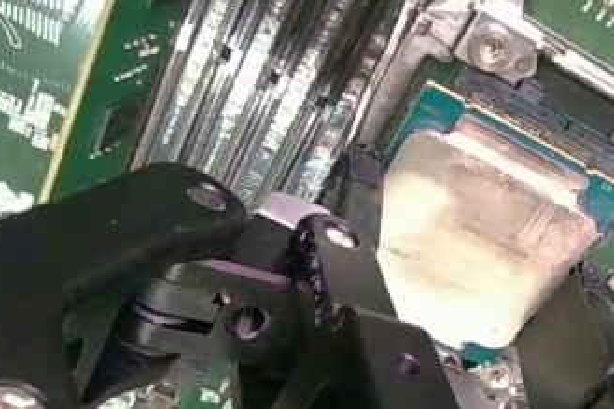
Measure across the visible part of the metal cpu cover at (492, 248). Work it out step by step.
Actual size ≈ 3.9 cm
Edges: (384, 194), (558, 281)
Size in the image = √((558 − 384)² + (281 − 194)²) = 195 px
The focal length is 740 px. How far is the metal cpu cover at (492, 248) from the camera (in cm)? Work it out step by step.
Depth = focal length × actual size ÷ size in the image = 740 × 3.9 ÷ 195 = 14.8 cm
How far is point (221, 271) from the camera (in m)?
0.10
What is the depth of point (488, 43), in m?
0.14
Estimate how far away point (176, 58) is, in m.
0.15
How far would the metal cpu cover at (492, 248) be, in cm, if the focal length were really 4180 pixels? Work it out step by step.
Depth = focal length × actual size ÷ size in the image = 4180 × 3.9 ÷ 195 = 83.6 cm
